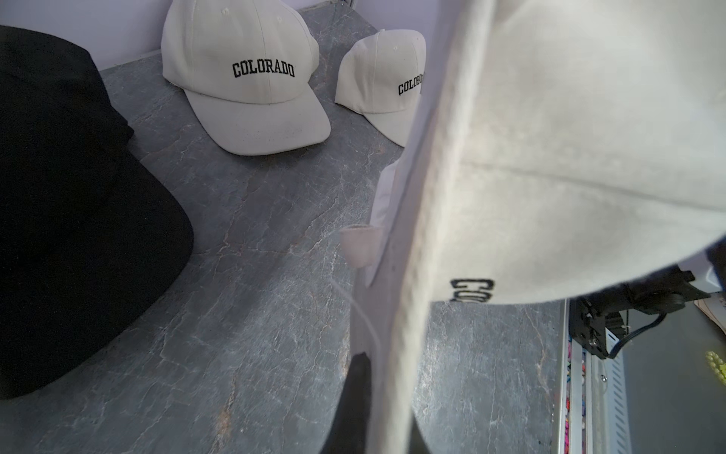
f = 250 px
Query: Which is the more faraway one, the spot at pixel (72, 102) or the spot at pixel (533, 59)?
Result: spot at pixel (72, 102)
Query: Is it more than 100 cm from the camera to the spot at pixel (571, 352)? Return a boolean.
Result: false
Query: Any idea how far the spot at pixel (653, 423) is from the spot at pixel (533, 59)? I need it in cm. Round it. Number only.
Result: 65
Query: What is the true 3D distance from the spot at pixel (102, 111) to the spot at pixel (72, 102)? I need it in cm. Round it. Number only.
Result: 3
Query: Depth estimate for the spot at pixel (252, 145), please. I need it in cm. Round it. Number only.
Result: 32
Query: What's the z-distance of the spot at pixel (653, 423) from the camera? I need it in cm. Round it. Number only.
Result: 41
